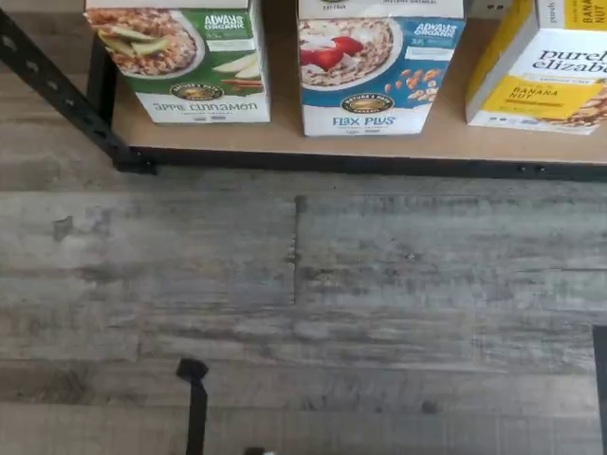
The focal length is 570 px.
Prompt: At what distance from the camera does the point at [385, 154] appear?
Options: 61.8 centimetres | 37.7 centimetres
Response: 61.8 centimetres

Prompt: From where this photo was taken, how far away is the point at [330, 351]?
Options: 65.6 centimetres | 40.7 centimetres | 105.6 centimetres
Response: 65.6 centimetres

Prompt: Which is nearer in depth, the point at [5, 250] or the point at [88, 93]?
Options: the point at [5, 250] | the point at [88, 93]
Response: the point at [88, 93]

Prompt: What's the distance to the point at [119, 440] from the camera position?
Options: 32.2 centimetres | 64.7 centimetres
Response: 64.7 centimetres

